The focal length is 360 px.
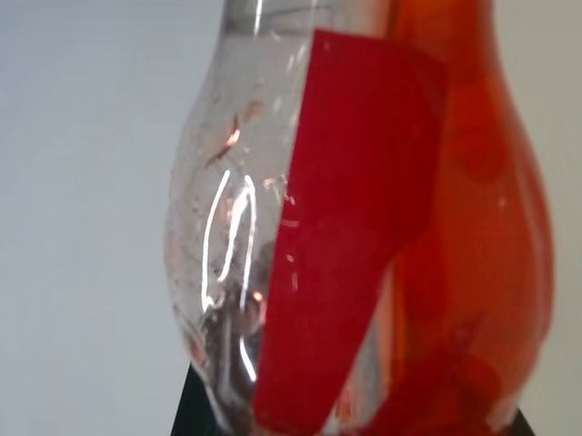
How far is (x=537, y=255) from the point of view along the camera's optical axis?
0.246 meters

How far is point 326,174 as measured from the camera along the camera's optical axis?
0.766 ft

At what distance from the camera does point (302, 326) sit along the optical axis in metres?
0.163

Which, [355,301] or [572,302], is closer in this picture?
[355,301]

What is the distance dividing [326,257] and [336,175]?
0.056 meters

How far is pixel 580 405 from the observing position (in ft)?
0.921

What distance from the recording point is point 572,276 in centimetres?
28.0

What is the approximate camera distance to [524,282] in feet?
0.816

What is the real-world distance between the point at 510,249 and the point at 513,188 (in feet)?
0.140

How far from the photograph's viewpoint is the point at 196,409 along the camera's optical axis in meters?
0.068

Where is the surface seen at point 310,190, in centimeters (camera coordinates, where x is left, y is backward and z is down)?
(-1.3, -23.0, -1.9)

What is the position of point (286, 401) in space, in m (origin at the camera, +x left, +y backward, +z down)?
(0.001, -0.072, 0.037)

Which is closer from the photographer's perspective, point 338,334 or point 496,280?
point 338,334

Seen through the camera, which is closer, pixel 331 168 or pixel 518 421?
pixel 518 421

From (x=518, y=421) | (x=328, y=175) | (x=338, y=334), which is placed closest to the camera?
(x=518, y=421)

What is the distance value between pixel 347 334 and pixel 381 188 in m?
0.108

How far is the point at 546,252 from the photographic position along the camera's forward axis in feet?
0.816

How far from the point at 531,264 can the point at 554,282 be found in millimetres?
41

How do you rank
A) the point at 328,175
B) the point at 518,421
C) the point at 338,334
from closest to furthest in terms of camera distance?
the point at 518,421
the point at 338,334
the point at 328,175

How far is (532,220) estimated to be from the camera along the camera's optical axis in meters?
0.244

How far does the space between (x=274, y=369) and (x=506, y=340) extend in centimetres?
24.3

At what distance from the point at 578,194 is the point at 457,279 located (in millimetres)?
132

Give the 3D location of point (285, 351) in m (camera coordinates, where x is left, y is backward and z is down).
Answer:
(0.001, -0.095, 0.035)
